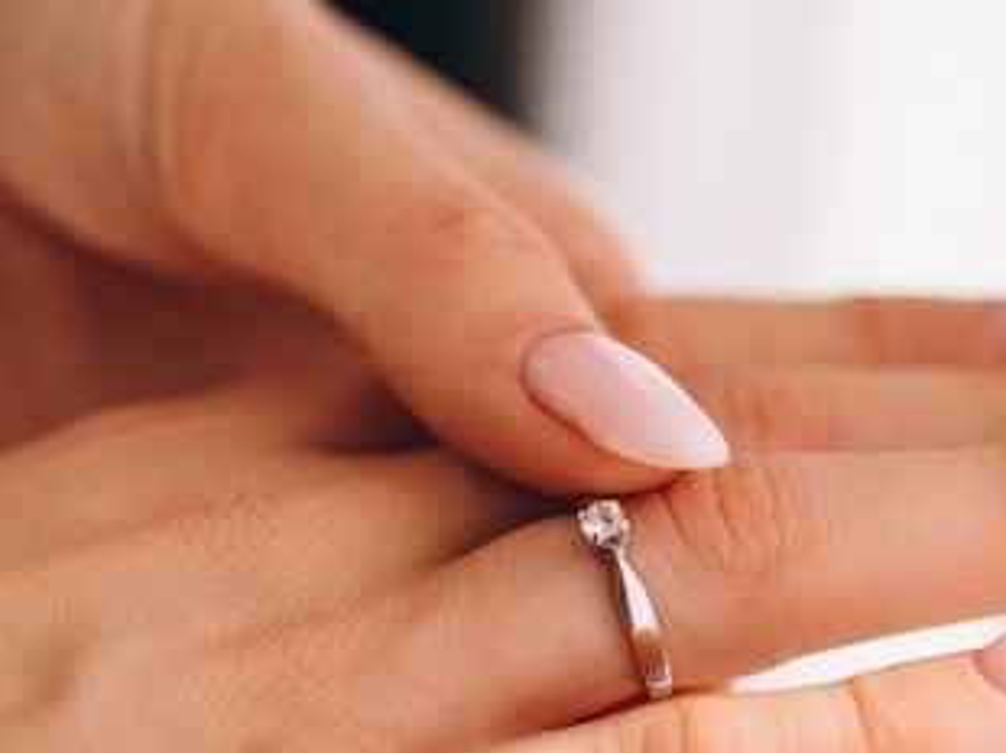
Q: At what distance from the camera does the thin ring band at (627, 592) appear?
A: ~0.255 meters
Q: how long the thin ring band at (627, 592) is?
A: ~0.019 meters
